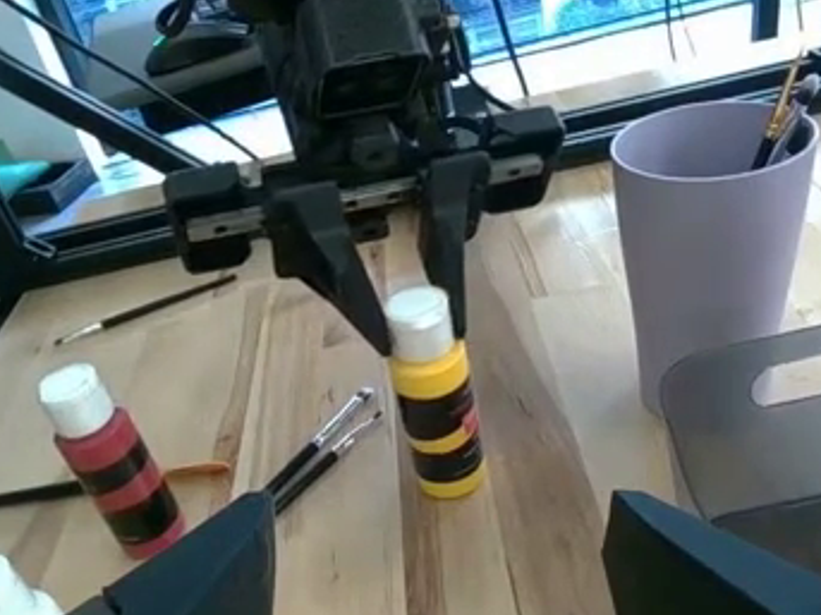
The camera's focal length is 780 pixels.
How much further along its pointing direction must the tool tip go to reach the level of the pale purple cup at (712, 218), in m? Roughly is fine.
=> roughly 0.19 m
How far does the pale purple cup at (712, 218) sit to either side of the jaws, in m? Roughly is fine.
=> 0.11 m right
